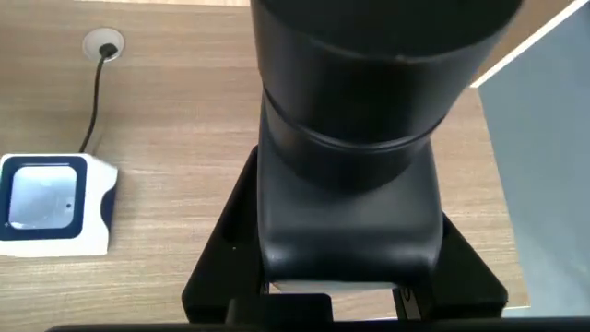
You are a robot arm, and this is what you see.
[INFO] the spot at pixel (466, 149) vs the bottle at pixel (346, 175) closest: The bottle at pixel (346, 175).
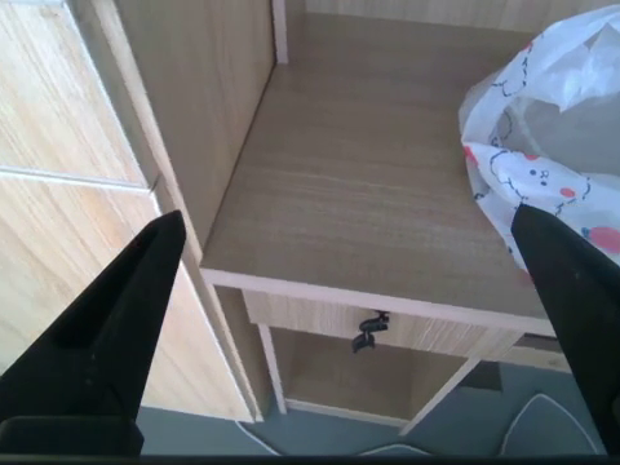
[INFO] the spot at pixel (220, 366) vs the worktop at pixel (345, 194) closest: The worktop at pixel (345, 194).
